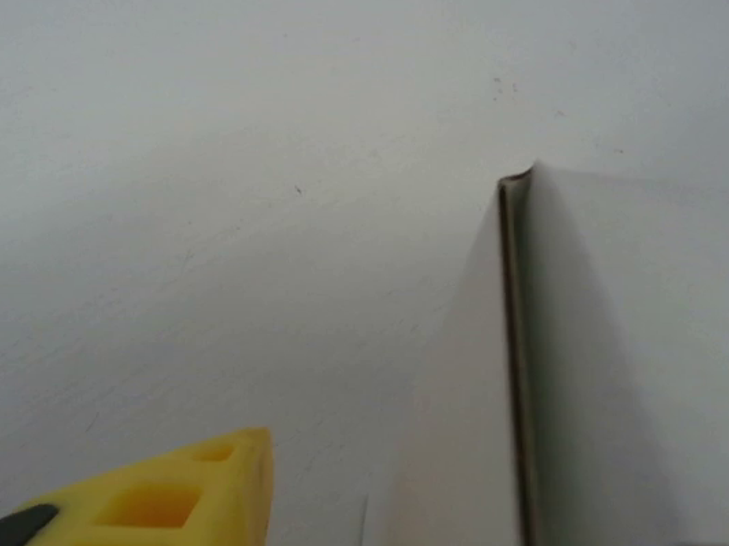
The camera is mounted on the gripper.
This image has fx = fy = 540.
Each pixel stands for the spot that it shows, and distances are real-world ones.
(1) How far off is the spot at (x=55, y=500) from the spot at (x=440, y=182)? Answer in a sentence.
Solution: The actual distance between the spot at (x=440, y=182) and the spot at (x=55, y=500) is close to 6.1 inches.
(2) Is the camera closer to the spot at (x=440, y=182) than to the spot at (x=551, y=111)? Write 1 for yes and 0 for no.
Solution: 1
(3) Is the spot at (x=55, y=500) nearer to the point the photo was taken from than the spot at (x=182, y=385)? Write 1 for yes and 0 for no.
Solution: 1
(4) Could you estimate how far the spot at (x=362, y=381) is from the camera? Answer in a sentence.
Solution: From where the picture was taken, the spot at (x=362, y=381) is about 5.8 inches away.
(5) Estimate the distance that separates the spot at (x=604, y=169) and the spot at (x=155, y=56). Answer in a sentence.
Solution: Measured in 3D, the distance from the spot at (x=604, y=169) to the spot at (x=155, y=56) is 7.3 inches.
